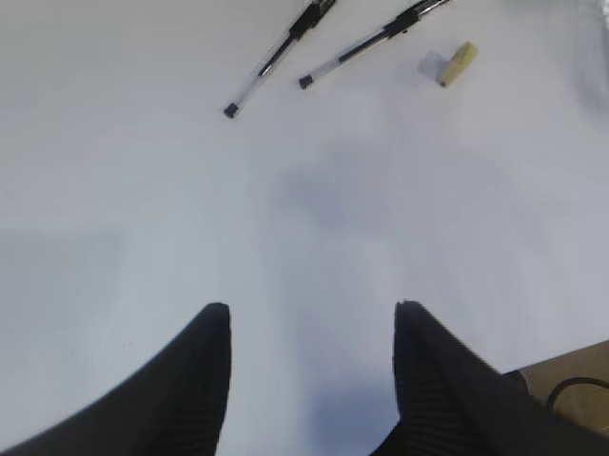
If the pens @ [277, 56] and the eraser @ [457, 65] traded places in a tray, with the eraser @ [457, 65] moving to where the pens @ [277, 56] is, which way in the image would the eraser @ [457, 65] move, right or left?
left
To crop away whatever lies beyond the eraser @ [457, 65], on the side opposite the pens @ [277, 56], which edge of the image would you trim, right or left?
right
